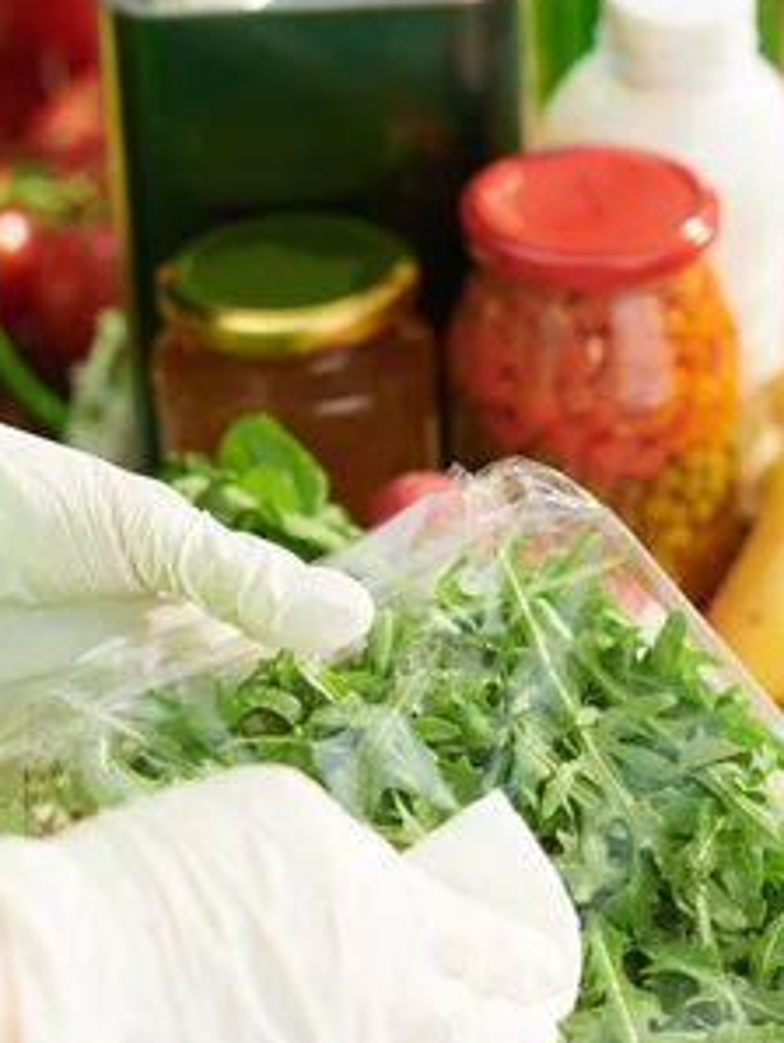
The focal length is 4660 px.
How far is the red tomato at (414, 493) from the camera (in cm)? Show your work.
Opposite edges: (368, 519), (451, 472)
Physical size ≈ 2.4 cm
Size in the image = √((451 − 368)² + (519 − 472)²) = 95 px
Distance from the camera = focal length × physical size ÷ size in the image = 4660 × 2.4 ÷ 95 = 117.7 cm
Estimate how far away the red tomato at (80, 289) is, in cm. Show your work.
Opposite edges: (82, 218), (62, 381)
Physical size ≈ 4.8 cm
Size in the image = √((82 − 62)² + (381 − 218)²) = 164 px
Distance from the camera = focal length × physical size ÷ size in the image = 4660 × 4.8 ÷ 164 = 136.4 cm
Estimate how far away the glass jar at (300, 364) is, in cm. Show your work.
Opposite edges: (357, 219), (357, 524)
Physical size ≈ 8.0 cm
Size in the image = 524 − 219 = 305 px
Distance from the camera = focal length × physical size ÷ size in the image = 4660 × 8.0 ÷ 305 = 122.2 cm
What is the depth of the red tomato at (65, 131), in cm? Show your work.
Opposite edges: (94, 73), (95, 176)
Physical size ≈ 3.1 cm
Size in the image = √((95 − 94)² + (176 − 73)²) = 103 px
Distance from the camera = focal length × physical size ÷ size in the image = 4660 × 3.1 ÷ 103 = 140.3 cm
